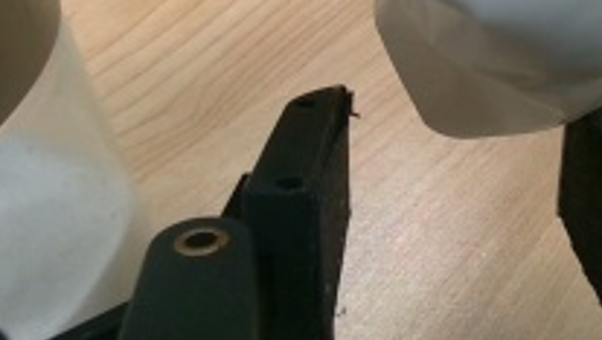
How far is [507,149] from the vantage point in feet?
0.556

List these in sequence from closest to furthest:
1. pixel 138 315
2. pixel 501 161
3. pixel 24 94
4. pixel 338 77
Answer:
pixel 138 315 < pixel 24 94 < pixel 501 161 < pixel 338 77

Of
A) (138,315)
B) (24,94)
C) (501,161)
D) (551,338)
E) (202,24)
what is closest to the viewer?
(138,315)

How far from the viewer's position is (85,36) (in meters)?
0.223

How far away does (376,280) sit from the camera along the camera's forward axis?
147 millimetres

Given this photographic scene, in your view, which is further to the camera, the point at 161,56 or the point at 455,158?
the point at 161,56

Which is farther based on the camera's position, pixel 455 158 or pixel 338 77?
pixel 338 77

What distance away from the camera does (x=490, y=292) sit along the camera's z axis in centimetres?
14.2

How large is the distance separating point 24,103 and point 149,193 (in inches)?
3.57

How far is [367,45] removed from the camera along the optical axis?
20.7 centimetres

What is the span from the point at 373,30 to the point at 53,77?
140mm

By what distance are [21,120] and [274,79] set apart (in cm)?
12.0

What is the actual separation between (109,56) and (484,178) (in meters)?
0.128

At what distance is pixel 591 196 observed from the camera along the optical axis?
0.273 feet

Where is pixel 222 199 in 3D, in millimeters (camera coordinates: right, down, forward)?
(-19, 7, 168)

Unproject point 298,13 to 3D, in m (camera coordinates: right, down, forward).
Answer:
(-0.001, -0.056, 0.223)

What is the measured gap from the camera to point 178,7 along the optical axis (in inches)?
9.09

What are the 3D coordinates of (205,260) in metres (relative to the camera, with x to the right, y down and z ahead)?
(-0.009, 0.009, 0.068)

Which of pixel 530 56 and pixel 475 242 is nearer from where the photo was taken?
pixel 530 56

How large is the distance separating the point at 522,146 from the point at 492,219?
0.091 feet

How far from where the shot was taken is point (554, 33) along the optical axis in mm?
64

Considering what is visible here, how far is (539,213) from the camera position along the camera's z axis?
155mm

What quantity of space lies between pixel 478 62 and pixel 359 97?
115 millimetres
